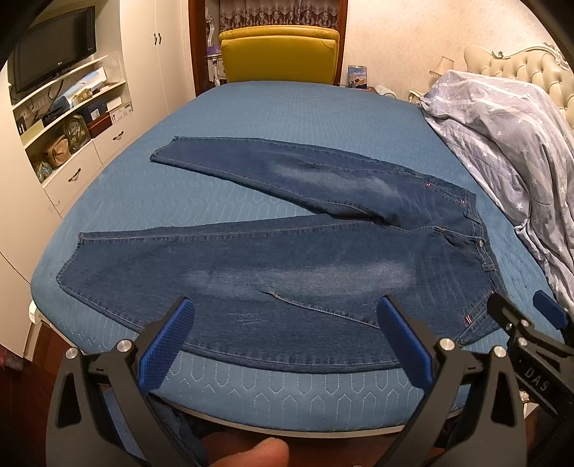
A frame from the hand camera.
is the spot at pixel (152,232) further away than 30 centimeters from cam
Yes
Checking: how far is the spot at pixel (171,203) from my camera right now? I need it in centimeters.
45.0 centimeters
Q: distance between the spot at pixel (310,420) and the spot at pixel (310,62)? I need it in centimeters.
177.6 centimeters
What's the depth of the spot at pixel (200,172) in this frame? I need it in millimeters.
527 millimeters
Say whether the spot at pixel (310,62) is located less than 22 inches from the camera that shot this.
No
